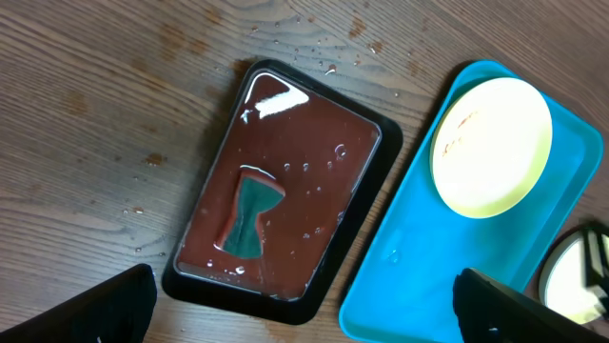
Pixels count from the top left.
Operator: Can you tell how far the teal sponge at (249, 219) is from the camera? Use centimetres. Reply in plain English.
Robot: From the viewpoint of this photo, the teal sponge at (249, 219) is 36.5 cm away.
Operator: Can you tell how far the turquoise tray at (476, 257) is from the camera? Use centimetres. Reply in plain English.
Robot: From the viewpoint of this photo, the turquoise tray at (476, 257) is 47.5 cm away.
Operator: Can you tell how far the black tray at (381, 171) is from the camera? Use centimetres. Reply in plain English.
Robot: From the viewpoint of this photo, the black tray at (381, 171) is 37.6 cm away.
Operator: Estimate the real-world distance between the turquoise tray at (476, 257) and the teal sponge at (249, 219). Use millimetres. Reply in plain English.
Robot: The teal sponge at (249, 219) lies at a distance from the turquoise tray at (476, 257) of about 356 mm.
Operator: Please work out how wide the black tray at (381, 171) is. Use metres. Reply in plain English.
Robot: The breadth of the black tray at (381, 171) is about 0.193 m.
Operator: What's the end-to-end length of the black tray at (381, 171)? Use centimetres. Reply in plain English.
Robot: The longest visible dimension of the black tray at (381, 171) is 28.6 cm.
